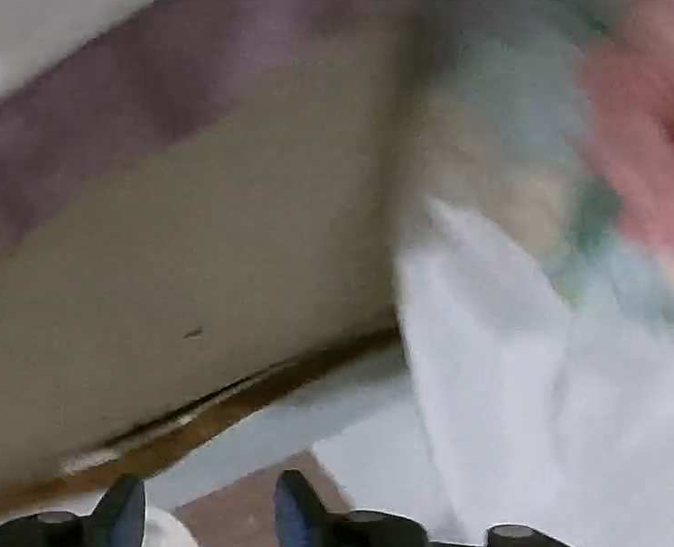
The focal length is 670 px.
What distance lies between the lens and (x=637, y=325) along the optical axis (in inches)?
12.67

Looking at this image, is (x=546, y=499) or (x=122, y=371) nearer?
(x=546, y=499)

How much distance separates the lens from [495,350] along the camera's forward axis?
0.986 ft

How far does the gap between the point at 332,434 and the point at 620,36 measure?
0.240 m

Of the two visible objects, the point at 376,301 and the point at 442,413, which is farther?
the point at 376,301

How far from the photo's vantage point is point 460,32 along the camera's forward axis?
0.293 metres

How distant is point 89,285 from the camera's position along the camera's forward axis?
0.277 metres

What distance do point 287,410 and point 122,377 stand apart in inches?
3.12

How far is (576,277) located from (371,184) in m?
0.119

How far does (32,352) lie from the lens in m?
0.276

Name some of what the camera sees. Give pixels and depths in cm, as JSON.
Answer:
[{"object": "pale panel", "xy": [174, 290], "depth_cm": 29.9}]

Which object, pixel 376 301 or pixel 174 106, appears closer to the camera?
pixel 174 106

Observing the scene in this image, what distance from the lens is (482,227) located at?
318mm

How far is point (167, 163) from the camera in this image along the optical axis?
0.877 ft

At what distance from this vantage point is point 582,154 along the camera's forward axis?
1.069 ft

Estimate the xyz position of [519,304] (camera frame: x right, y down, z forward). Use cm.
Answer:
(8.9, 1.4, 31.7)

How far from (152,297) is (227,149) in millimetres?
75

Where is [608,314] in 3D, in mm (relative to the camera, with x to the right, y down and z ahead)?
(141, 18, 328)
